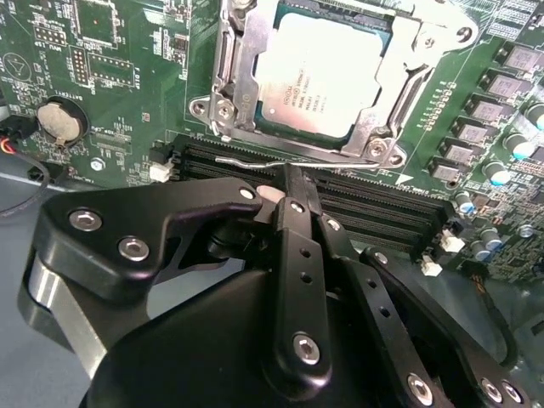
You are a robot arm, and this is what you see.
The cpu at x=326, y=71 is at a depth of 131mm.
The width of the cpu at x=326, y=71 is 50mm.
The camera depth at the coin battery at x=60, y=121 is 162mm.
